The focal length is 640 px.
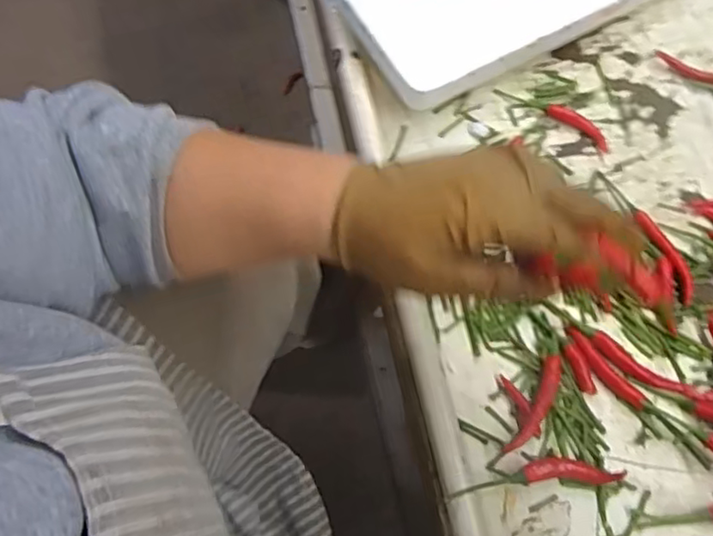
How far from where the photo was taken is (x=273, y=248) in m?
0.350

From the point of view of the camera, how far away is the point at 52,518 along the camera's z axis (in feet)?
0.701

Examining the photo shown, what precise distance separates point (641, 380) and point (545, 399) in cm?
7.1

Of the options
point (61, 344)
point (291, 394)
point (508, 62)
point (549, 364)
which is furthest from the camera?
point (291, 394)

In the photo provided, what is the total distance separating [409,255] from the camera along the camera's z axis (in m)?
0.291

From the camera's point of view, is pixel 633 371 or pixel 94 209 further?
pixel 633 371

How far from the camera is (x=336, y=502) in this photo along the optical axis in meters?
1.154

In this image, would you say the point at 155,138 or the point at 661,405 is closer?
the point at 155,138

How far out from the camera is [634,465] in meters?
0.403

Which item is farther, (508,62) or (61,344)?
(508,62)

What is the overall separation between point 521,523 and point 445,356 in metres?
0.113

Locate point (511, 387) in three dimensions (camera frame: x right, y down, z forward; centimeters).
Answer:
(10.2, 7.9, 42.0)

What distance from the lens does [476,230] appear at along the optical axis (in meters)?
0.281

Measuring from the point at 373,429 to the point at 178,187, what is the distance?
928mm

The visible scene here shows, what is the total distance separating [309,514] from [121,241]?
286 millimetres

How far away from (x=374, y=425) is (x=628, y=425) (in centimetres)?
80.9

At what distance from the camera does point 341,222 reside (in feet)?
0.997

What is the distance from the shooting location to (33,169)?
304 millimetres

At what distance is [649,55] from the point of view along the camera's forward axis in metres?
0.517

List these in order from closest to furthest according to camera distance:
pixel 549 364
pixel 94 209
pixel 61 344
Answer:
pixel 61 344, pixel 94 209, pixel 549 364

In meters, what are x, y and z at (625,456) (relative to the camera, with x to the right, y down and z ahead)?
(0.172, 0.120, 0.404)

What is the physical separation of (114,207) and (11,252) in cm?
7.2

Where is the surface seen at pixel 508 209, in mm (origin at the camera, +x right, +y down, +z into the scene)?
(67, -26, 282)
